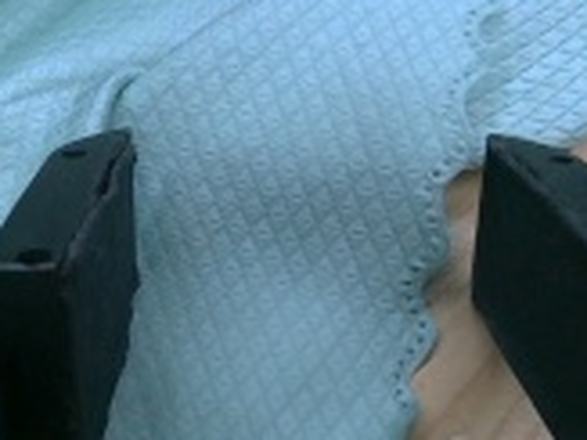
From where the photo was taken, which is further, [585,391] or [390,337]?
[390,337]

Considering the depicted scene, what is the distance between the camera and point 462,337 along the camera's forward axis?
0.345 feet

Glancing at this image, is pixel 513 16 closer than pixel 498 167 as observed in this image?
No

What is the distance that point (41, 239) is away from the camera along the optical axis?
0.070 meters

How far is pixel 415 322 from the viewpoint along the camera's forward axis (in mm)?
102

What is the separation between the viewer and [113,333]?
0.081 m

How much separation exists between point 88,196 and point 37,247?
0.010 m

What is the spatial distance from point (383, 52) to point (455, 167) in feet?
0.057

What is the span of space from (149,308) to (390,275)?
2.9cm

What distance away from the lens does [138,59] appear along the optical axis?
0.105 metres

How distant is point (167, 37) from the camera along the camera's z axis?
0.108 meters

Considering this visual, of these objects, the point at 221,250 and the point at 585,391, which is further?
the point at 221,250

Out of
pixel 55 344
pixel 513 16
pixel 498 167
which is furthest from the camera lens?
pixel 513 16

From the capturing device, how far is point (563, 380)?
0.253ft

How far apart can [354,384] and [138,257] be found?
0.032 m

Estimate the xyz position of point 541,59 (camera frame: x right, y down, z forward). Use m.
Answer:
(0.034, -0.023, 0.110)

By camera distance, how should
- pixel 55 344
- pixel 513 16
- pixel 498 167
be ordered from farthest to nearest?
pixel 513 16 → pixel 498 167 → pixel 55 344

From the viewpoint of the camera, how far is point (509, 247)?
0.087 m

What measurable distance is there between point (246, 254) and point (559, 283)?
0.036m

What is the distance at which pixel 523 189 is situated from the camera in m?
0.083

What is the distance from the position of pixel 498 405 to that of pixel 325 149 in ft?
0.128

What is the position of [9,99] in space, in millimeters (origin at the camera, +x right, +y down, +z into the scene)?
(-38, -16, 100)

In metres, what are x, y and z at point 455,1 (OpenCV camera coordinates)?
(0.022, -0.030, 0.105)
